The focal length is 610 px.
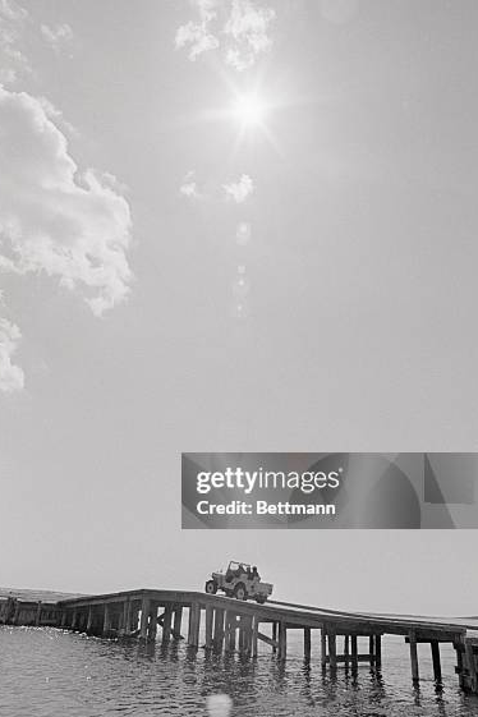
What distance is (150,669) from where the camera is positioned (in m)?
33.0

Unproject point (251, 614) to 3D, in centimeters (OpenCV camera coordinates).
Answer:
(72, 1511, 3588)

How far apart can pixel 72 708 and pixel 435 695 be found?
15937mm

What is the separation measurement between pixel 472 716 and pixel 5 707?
56.0 feet

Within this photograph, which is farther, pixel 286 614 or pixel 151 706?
pixel 286 614

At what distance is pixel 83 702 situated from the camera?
2337cm

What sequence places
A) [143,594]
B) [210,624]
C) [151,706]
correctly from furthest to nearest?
[143,594], [210,624], [151,706]

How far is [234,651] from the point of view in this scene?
136ft

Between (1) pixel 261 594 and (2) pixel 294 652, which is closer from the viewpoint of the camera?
(1) pixel 261 594

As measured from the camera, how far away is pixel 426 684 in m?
31.8

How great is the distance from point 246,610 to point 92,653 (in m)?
12.2

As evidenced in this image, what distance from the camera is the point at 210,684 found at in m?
27.6

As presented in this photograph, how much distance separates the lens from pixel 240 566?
42197 mm

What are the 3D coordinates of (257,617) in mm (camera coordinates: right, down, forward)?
(1106, 15559, 36405)

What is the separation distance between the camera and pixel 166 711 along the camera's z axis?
70.2ft

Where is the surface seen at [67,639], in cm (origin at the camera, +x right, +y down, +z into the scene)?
(-1473, 2424, 5242)

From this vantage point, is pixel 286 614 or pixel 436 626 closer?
pixel 436 626

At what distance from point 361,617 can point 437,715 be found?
9389 millimetres

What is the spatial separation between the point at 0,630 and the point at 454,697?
47759mm

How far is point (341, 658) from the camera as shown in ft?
110

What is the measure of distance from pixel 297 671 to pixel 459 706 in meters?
11.8

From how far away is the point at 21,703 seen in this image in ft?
76.1

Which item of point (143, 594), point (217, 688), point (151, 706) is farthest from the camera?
point (143, 594)
